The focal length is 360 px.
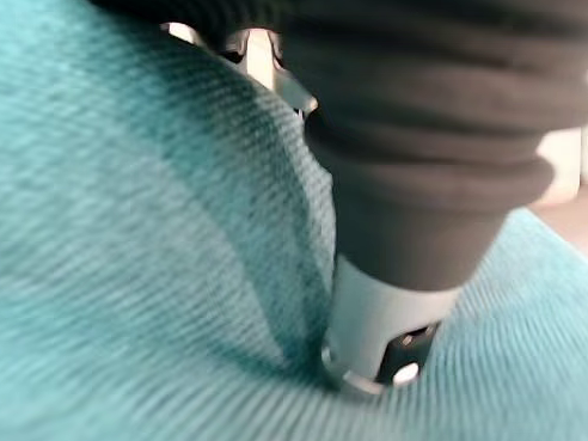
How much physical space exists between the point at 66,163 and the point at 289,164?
5.4 cm

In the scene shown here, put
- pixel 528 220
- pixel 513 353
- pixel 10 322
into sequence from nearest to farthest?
1. pixel 10 322
2. pixel 513 353
3. pixel 528 220

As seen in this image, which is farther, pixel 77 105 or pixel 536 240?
pixel 536 240

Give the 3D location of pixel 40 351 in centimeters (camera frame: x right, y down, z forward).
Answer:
(-4.4, 2.3, 6.1)

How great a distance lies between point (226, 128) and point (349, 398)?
73 mm

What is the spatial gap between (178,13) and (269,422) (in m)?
0.089

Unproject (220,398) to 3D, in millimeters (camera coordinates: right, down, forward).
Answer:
(-16, 38, 74)

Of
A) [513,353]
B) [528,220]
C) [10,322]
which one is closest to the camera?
[10,322]

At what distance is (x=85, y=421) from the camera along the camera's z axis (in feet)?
0.195

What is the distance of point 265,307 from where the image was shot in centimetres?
9.2

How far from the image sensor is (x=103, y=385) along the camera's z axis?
0.209 feet

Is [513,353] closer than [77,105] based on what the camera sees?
No

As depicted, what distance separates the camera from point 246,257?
0.091m

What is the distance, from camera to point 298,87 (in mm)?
134

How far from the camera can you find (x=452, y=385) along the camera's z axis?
89 mm

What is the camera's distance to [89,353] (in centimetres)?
6.5

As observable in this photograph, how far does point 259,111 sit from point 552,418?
0.103m

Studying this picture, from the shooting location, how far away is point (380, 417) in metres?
0.081

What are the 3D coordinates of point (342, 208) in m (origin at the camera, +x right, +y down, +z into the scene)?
(0.009, -0.002, 0.068)

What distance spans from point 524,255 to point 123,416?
0.118 metres

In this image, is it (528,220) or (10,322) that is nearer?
(10,322)

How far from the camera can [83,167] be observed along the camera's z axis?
0.070 meters

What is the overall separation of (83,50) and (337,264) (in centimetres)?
6.9
